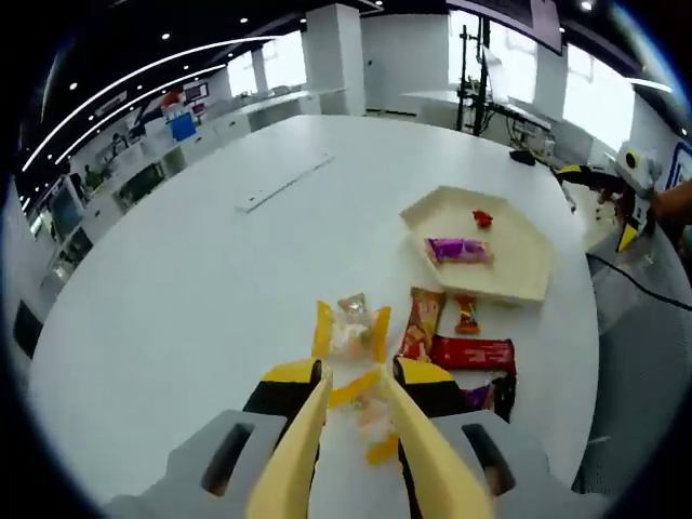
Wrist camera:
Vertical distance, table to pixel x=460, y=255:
0.017 metres
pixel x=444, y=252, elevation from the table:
0.019 metres
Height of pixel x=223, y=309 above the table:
0.000 metres
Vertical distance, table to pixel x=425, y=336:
0.015 metres
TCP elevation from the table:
0.071 metres
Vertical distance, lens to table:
0.196 metres
